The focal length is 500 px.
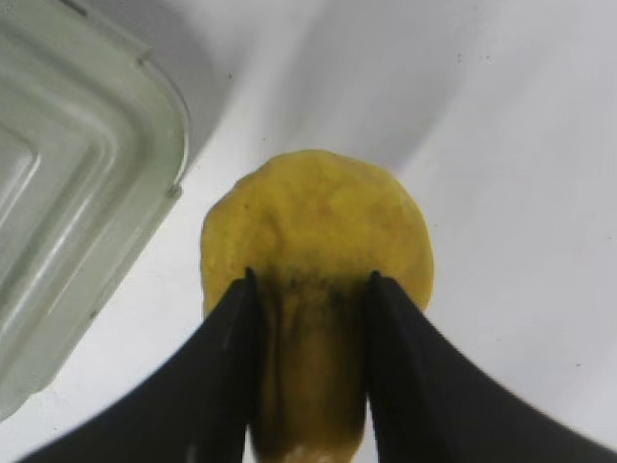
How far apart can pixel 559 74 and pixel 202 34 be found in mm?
155

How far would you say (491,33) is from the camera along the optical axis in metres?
0.209

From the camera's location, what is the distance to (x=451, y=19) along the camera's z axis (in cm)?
20.5

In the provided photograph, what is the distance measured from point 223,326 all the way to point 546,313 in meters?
0.219

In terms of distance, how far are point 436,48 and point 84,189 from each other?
0.154 meters

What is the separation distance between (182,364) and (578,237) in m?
0.227

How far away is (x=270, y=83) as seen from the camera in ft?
0.674

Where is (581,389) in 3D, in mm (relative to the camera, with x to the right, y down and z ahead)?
(151, 87, 281)

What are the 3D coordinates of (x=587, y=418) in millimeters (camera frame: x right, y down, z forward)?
(158, 106, 288)

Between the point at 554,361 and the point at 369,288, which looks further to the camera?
the point at 554,361

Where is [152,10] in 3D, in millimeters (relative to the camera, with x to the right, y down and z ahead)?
(-59, -84, 190)

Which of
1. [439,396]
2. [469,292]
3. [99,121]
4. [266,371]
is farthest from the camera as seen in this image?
[469,292]

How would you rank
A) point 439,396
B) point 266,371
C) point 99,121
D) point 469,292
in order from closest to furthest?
point 439,396 → point 266,371 → point 99,121 → point 469,292

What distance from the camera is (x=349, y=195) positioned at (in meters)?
0.119

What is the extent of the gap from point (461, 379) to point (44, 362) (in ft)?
0.688

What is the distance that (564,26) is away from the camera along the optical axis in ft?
0.695

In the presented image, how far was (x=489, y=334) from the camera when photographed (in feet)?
0.860

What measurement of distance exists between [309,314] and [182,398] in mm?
39

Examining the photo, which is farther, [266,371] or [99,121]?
[99,121]

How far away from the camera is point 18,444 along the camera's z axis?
0.249m

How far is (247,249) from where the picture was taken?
11.6 centimetres

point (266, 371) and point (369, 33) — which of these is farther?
point (369, 33)

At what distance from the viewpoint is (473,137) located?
22.4 cm
